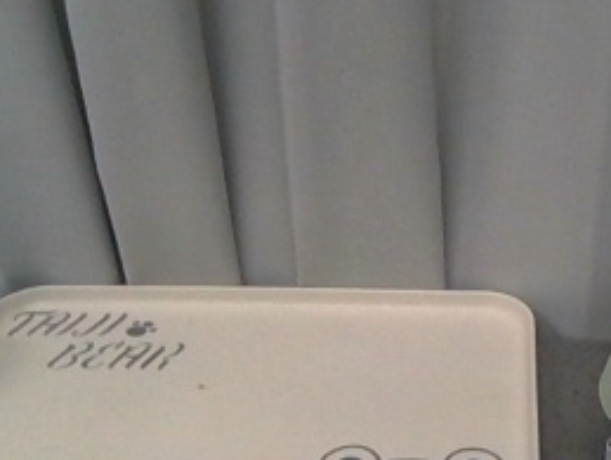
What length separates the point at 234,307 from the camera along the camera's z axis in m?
0.69

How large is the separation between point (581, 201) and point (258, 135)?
0.22 metres

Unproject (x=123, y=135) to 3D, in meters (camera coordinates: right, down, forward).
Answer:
(-0.113, -0.059, 0.633)

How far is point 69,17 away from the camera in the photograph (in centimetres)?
60.1

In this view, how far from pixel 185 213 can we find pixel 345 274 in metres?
0.12

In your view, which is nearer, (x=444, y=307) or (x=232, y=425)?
(x=232, y=425)

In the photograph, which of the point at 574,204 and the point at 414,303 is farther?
the point at 414,303

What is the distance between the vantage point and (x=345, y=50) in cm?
57.0

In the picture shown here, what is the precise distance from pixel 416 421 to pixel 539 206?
0.16m

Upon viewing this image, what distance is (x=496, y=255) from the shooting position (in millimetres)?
627

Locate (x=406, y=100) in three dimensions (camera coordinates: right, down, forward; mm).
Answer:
(64, -79, 581)

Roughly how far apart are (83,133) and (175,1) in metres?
0.12

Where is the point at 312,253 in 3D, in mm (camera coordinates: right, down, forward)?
(7, 17, 663)

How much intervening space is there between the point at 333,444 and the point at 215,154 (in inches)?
8.58

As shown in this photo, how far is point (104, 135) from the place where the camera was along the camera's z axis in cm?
63.7

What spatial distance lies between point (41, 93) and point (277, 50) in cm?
15.8

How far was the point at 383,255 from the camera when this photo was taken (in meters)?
0.65

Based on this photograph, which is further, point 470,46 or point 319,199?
point 319,199

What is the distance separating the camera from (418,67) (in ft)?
1.87

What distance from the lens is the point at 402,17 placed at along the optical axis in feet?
1.82

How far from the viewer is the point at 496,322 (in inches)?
25.01
